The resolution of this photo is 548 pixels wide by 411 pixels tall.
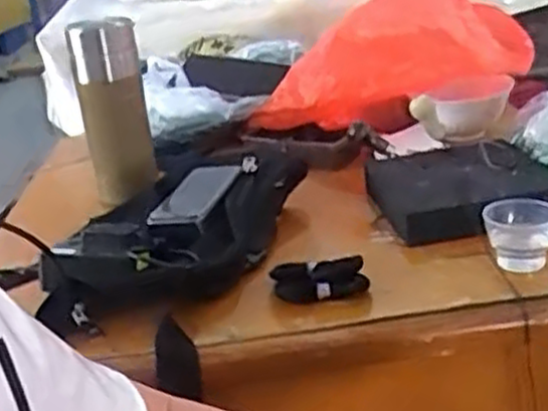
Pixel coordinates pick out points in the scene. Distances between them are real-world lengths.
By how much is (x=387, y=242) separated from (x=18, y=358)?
43.6 cm

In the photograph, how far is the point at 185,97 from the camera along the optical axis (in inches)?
38.79

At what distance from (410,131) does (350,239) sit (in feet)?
0.803

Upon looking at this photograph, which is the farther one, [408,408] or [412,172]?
[412,172]

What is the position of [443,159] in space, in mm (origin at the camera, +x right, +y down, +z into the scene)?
(164, -45, 762)

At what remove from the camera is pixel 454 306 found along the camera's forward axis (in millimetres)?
577

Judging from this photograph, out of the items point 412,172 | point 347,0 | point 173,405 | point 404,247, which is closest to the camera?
point 173,405

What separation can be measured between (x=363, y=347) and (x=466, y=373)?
8.1 centimetres

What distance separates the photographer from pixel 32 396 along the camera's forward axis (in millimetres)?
300

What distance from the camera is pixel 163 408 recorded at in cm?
40.0

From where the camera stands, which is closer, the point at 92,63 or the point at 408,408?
the point at 408,408

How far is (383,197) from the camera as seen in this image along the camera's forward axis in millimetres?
737

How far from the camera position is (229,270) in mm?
641

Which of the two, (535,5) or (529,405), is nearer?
(529,405)

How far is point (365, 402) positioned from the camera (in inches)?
23.17

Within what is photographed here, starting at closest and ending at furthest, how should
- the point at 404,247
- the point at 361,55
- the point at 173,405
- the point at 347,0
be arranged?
1. the point at 173,405
2. the point at 404,247
3. the point at 361,55
4. the point at 347,0

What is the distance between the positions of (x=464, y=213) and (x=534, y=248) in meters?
0.068

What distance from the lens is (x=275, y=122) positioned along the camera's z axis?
0.948 m

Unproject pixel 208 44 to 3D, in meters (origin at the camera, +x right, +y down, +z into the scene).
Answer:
(-0.090, -0.220, 1.076)

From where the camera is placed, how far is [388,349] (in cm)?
57.0

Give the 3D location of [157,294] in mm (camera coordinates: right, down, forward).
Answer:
(-91, 70, 615)

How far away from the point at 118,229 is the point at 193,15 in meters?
0.583

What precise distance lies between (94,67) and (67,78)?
0.314 meters
